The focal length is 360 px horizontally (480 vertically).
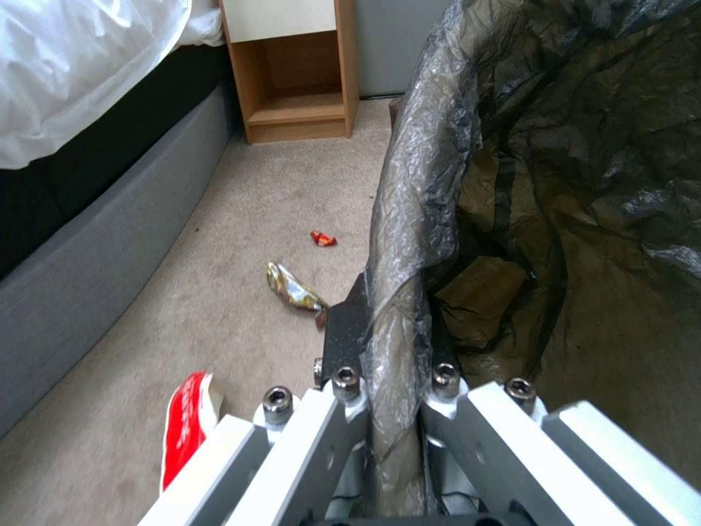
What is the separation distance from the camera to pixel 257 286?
71.1 centimetres

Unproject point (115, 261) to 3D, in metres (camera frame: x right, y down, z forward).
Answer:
(-0.437, -0.006, 0.659)

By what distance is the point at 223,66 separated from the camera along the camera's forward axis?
3.540ft

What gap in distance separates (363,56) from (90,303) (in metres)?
1.05

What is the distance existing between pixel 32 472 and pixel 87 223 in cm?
29.6

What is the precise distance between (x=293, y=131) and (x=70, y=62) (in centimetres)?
66.5

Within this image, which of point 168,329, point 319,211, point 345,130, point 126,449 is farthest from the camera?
point 345,130

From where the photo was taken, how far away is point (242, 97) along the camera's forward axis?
112.9 centimetres

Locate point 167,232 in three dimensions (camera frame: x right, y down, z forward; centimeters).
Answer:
(-40.6, -5.6, 78.9)

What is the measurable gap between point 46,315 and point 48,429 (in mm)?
131

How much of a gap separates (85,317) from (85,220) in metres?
0.13

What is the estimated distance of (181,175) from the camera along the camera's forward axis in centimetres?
82.4

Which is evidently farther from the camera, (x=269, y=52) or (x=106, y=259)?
(x=269, y=52)

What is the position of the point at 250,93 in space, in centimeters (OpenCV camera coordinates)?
(-32.7, -42.7, 117.3)

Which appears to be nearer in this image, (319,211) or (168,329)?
(168,329)

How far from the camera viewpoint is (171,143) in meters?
0.80

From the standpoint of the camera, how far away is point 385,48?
50.12 inches

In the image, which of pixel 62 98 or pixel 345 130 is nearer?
pixel 62 98

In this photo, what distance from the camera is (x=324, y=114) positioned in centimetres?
115.8

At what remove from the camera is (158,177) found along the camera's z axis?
74.7 cm

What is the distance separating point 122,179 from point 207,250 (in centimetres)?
19.0

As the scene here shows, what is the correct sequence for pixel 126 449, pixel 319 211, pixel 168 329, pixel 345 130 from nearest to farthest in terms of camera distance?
pixel 126 449 < pixel 168 329 < pixel 319 211 < pixel 345 130

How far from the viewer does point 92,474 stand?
0.48m
